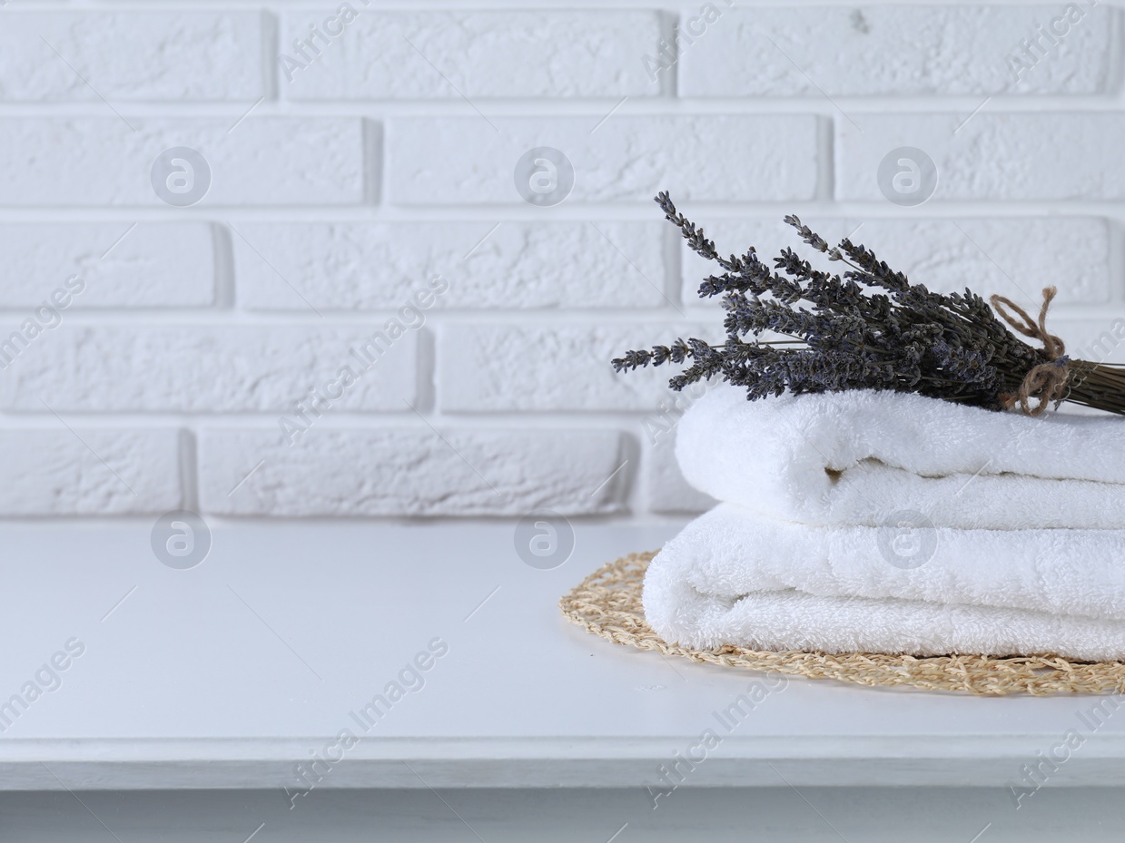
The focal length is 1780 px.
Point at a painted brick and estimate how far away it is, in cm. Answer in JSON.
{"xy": [895, 53], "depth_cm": 106.9}
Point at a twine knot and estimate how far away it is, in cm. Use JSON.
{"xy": [1048, 370], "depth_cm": 83.1}
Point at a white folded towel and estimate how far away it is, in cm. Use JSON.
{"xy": [972, 447], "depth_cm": 78.7}
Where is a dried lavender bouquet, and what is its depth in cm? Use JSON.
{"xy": [908, 339], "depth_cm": 82.0}
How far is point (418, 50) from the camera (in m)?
1.07
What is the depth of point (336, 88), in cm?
107.6
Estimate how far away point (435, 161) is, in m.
1.08
